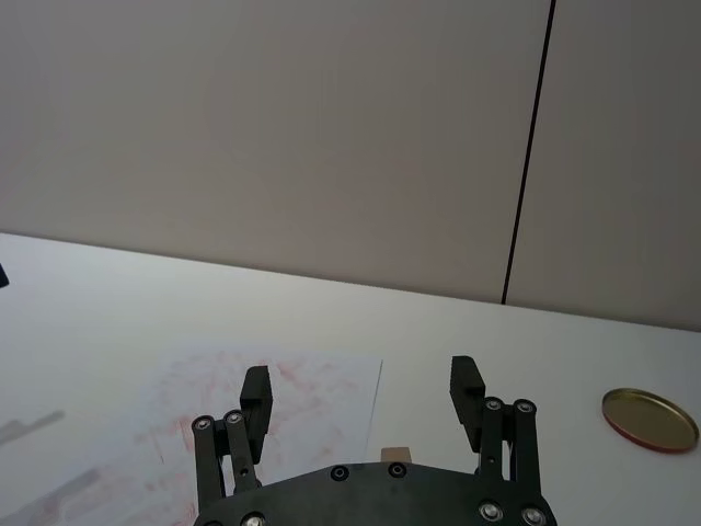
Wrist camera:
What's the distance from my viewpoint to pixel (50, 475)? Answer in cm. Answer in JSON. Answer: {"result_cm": 29.5}
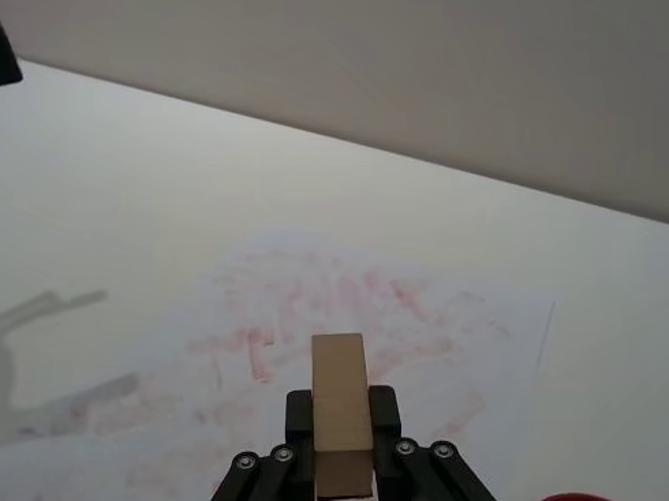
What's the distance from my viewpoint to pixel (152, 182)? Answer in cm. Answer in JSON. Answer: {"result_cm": 45.3}
